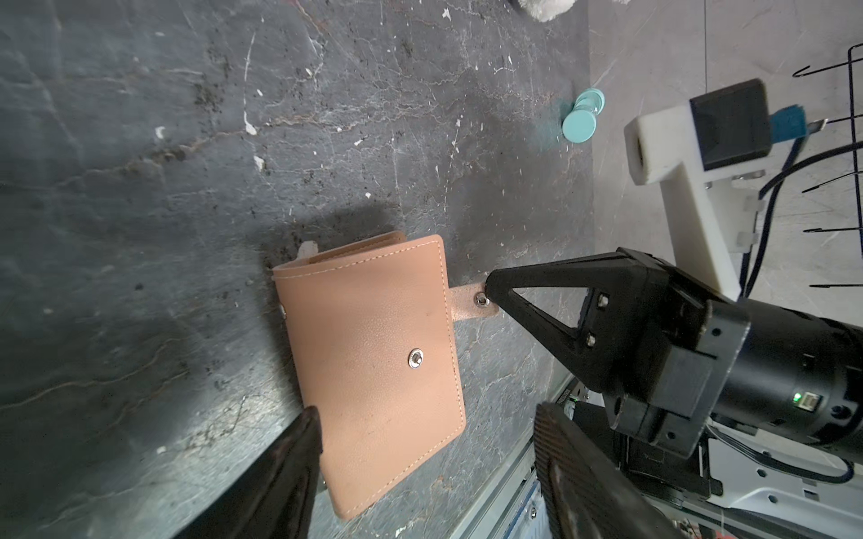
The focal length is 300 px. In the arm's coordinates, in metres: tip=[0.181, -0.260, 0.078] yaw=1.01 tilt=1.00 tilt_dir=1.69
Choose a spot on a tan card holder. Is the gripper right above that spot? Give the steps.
Tan card holder: pixel (373, 346)
Where the gripper would land: (339, 396)
Gap right in the picture ≈ 0.012 m
Gap up in the picture ≈ 0.018 m
Picture right, in the arm's axes = (cos(yaw), sin(yaw)) = (cos(1.01), sin(1.01)) = (0.532, 0.847)
Picture up, in the arm's axes = (-sin(yaw), cos(yaw)) = (-0.847, 0.532)
Move = gap right × picture right + gap up × picture up = 0.012 × (0.532, 0.847) + 0.018 × (-0.847, 0.532) = (-0.009, 0.020) m
New position = tip + move = (0.181, -0.260) + (-0.009, 0.020) = (0.172, -0.240) m
Length of the move = √((-0.009)² + 0.020²) = 0.022 m
Lined up (within 0.02 m)? 0.022 ≥ 0.02, so no
